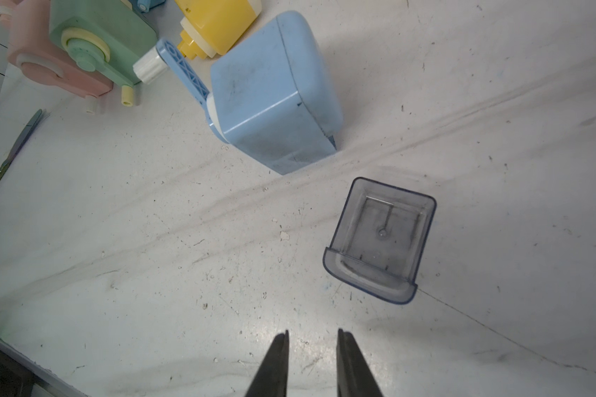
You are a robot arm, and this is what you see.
For the fingers to line up with the tray located at [381, 241], the hand should shift 4.8 centimeters right.
Relative to the end effector, the light blue pencil sharpener located at [274, 95] falls on the left.
Along the tool axis, the tray located at [381, 241] sits beyond the tool tip by 7.9 centimeters.
Along where the gripper points, the separation between its tips and the light blue pencil sharpener located at [274, 95] is 7.2 centimeters.
